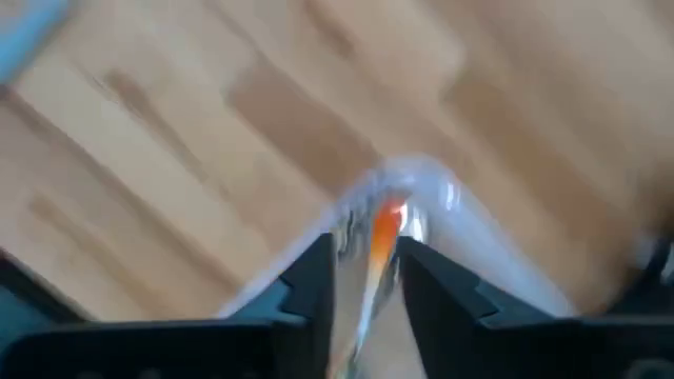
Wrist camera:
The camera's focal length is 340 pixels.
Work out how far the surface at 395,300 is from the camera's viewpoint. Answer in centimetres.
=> I'd say 25.0 centimetres.
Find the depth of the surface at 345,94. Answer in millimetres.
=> It's roughly 224 millimetres from the lens.
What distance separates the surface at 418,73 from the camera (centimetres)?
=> Somewhere near 22.3 centimetres.
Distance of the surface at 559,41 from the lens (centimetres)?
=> I'd estimate 22.1 centimetres.
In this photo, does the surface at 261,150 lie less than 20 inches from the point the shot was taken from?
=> Yes.
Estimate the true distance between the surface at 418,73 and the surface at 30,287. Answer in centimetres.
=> Best guess: 30.9 centimetres.
